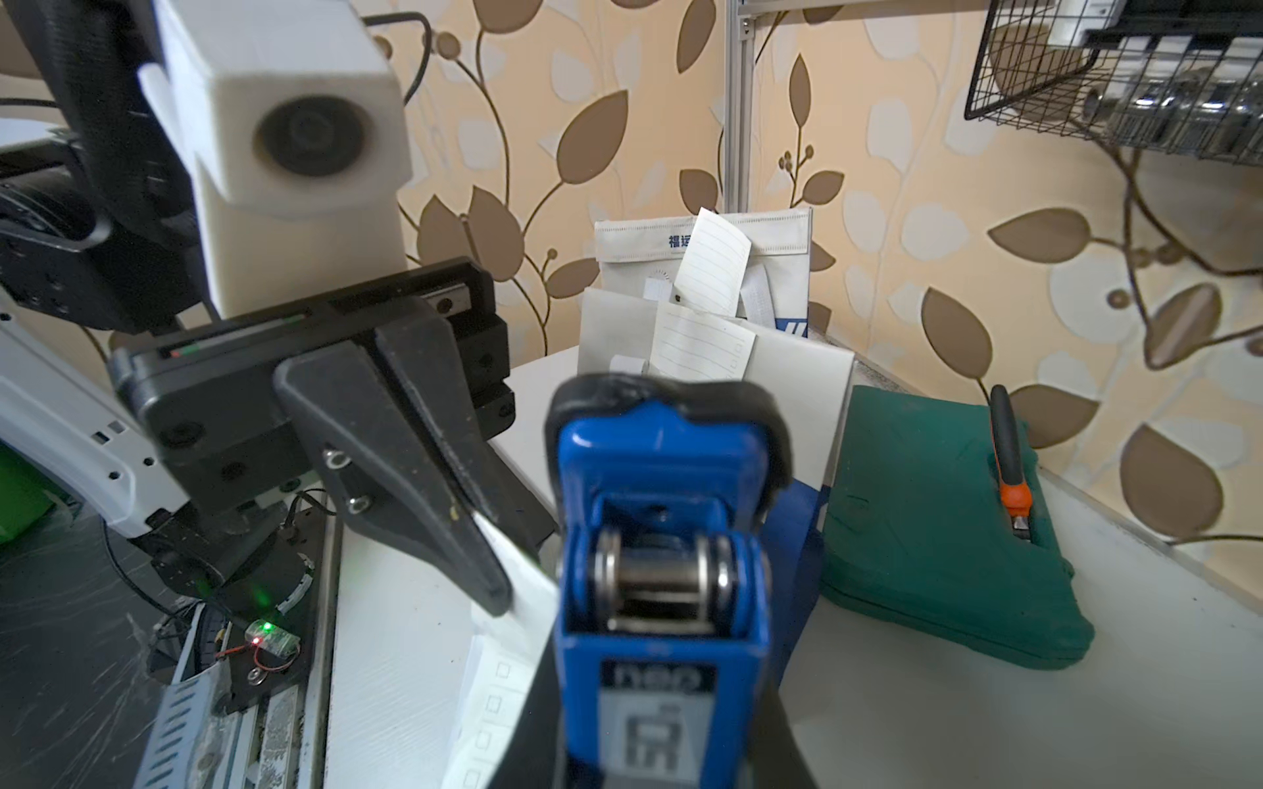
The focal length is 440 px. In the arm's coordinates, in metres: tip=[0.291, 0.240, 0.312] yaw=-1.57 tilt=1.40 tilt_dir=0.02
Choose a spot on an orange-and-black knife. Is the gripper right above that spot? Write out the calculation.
Orange-and-black knife: at (1015, 491)
Spot straight below the gripper: (645, 637)
Offset right in the picture ≈ 0.302 m
Offset up in the picture ≈ 0.218 m
Picture right, in the arm's axes = (cos(yaw), sin(yaw)) = (cos(-1.57), sin(-1.57)) = (0.001, -1.000)
Picture up, in the arm's axes = (-sin(yaw), cos(yaw)) = (1.000, 0.001)
Move = offset right * picture right + offset up * picture up = 0.302 * (0.001, -1.000) + 0.218 * (1.000, 0.001) = (0.218, -0.302) m
New position = tip + move = (0.291, 0.240) + (0.218, -0.302) = (0.509, -0.062) m
Distance to move = sqrt(0.218^2 + (-0.302)^2) = 0.372 m
Lined up (within 0.02 m)? 0.372 >= 0.02, so no
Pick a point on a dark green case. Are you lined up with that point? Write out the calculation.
Dark green case: at (927, 563)
Spot straight below the gripper: (645, 637)
Offset right in the picture ≈ 0.209 m
Offset up in the picture ≈ 0.168 m
Picture right, in the arm's axes = (cos(yaw), sin(yaw)) = (cos(-1.57), sin(-1.57)) = (0.001, -1.000)
Picture up, in the arm's axes = (-sin(yaw), cos(yaw)) = (1.000, 0.001)
Move = offset right * picture right + offset up * picture up = 0.209 * (0.001, -1.000) + 0.168 * (1.000, 0.001) = (0.168, -0.209) m
New position = tip + move = (0.291, 0.240) + (0.168, -0.209) = (0.459, 0.031) m
Distance to move = sqrt(0.168^2 + (-0.209)^2) = 0.268 m
Lined up (within 0.02 m)? 0.268 >= 0.02, so no
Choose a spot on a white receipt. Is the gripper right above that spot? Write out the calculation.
White receipt: at (717, 256)
Spot straight below the gripper: (645, 637)
Offset right in the picture ≈ 0.056 m
Offset up in the picture ≈ 0.320 m
Picture right, in the arm's axes = (cos(yaw), sin(yaw)) = (cos(-1.57), sin(-1.57)) = (0.001, -1.000)
Picture up, in the arm's axes = (-sin(yaw), cos(yaw)) = (1.000, 0.001)
Move = offset right * picture right + offset up * picture up = 0.056 * (0.001, -1.000) + 0.320 * (1.000, 0.001) = (0.320, -0.056) m
New position = tip + move = (0.291, 0.240) + (0.320, -0.056) = (0.611, 0.184) m
Distance to move = sqrt(0.320^2 + (-0.056)^2) = 0.325 m
Lined up (within 0.02 m)? 0.325 >= 0.02, so no
